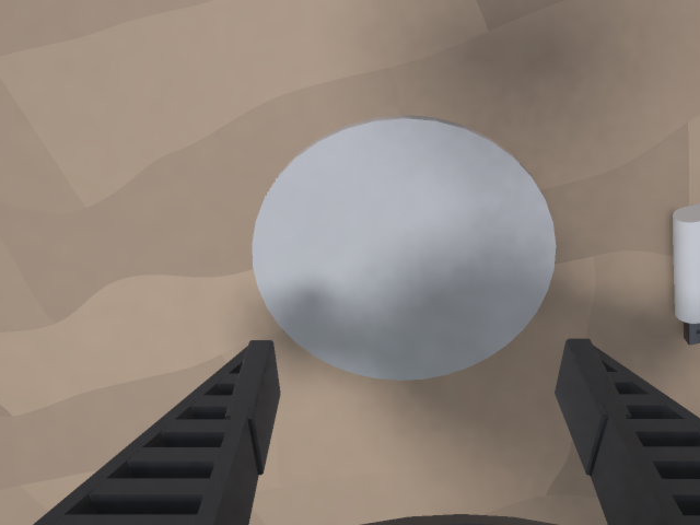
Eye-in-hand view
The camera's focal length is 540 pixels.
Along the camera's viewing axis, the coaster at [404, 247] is 18 cm out.
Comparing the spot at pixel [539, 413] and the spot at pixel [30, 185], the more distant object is the spot at pixel [539, 413].
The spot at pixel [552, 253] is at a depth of 18 cm.
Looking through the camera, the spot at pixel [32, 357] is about 22 cm away.
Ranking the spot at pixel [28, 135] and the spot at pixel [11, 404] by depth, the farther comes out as the spot at pixel [11, 404].
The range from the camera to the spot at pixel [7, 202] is 19 cm.
